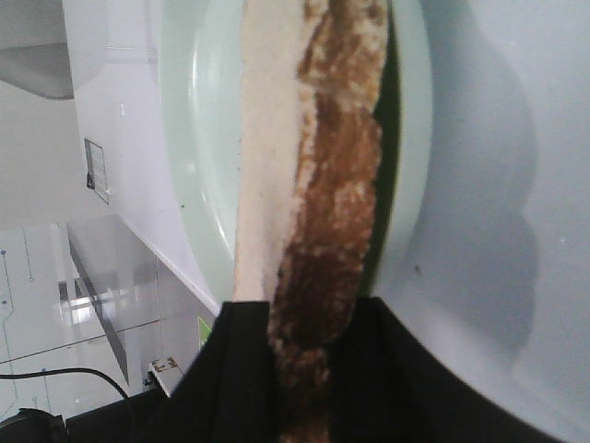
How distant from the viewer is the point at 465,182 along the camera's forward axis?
11.6cm

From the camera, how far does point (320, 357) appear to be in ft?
0.30

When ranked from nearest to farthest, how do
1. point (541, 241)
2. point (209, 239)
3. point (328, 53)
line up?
point (328, 53) < point (541, 241) < point (209, 239)

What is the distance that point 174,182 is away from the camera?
0.26 meters

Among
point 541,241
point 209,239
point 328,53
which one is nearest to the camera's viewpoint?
point 328,53

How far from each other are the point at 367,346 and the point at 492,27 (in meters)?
0.08

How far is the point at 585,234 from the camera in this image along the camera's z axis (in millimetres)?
94

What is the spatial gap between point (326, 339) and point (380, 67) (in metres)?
0.05

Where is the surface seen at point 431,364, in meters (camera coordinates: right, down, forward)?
(0.026, 0.028, 0.085)

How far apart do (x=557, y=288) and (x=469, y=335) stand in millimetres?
28

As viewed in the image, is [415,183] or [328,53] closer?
[328,53]

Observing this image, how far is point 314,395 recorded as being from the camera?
3.67 inches

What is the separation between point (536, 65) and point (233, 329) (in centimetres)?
8.6

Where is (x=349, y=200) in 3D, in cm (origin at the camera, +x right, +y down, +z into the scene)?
(1.1, -0.2, 8.7)

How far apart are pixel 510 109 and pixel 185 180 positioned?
188mm

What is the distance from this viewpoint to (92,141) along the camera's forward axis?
58.1 centimetres

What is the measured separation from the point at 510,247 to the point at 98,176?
0.56 m

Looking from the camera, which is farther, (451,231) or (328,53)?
(451,231)

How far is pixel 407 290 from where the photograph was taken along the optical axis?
138 mm

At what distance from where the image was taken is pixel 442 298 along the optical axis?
0.418 feet

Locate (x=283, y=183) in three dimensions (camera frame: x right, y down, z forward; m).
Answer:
(-0.002, -0.006, 0.097)

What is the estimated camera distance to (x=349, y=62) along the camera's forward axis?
0.08m
